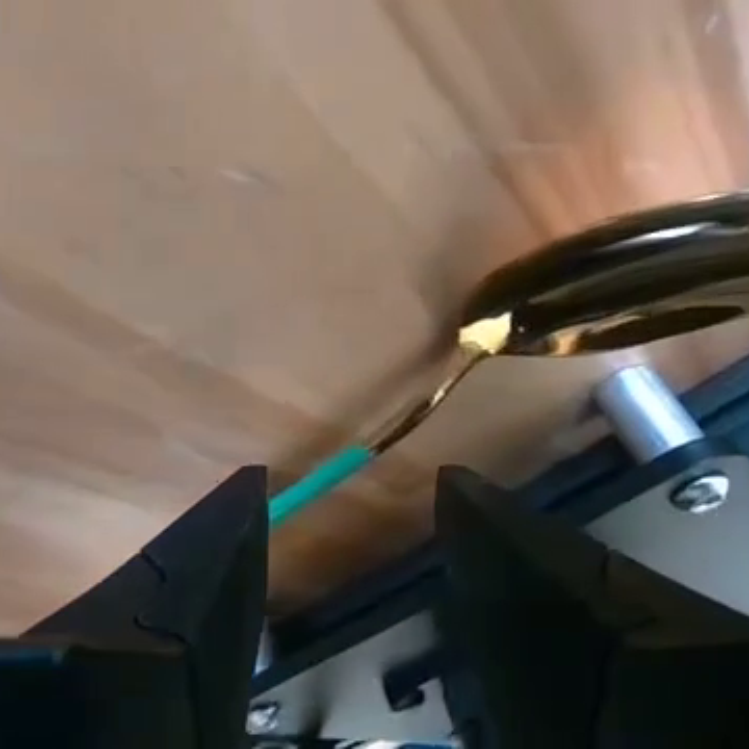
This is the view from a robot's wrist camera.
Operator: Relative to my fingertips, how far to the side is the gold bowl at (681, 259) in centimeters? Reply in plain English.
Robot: Measured sideways from the fingers, the position of the gold bowl is 3.7 cm right.
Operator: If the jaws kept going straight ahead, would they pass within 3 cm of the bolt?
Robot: No
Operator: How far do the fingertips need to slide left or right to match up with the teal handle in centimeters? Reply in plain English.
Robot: Measured left/right from the fingertips, the teal handle sits 0.6 cm left.
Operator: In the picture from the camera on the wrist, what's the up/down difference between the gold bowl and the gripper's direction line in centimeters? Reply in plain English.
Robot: Relative to where the jaws point in the wrist view, the gold bowl is 4.0 cm up.
